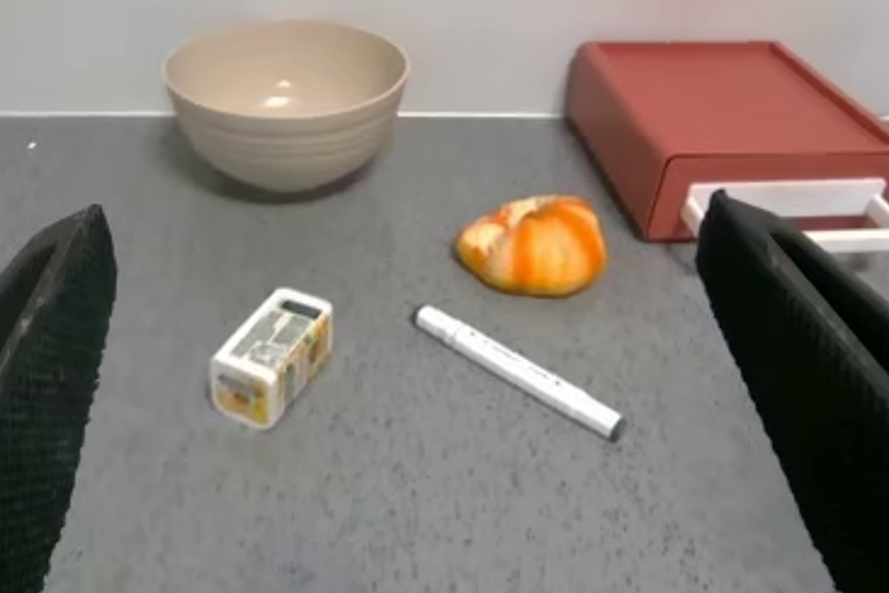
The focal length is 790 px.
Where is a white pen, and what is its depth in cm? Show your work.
Pixel: (465, 339)
Opposite edges: (417, 311), (620, 430)
Size in the image = √((620 − 417)² + (430 − 311)²) = 235 px
Physical size ≈ 14.6 cm
Depth = focal length × physical size / size in the image = 790 × 14.6 / 235 = 49.1 cm
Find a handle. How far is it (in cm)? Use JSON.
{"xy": [814, 190], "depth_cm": 57.7}
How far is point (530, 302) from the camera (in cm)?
54.9
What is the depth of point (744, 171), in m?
0.568
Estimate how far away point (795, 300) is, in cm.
9.5
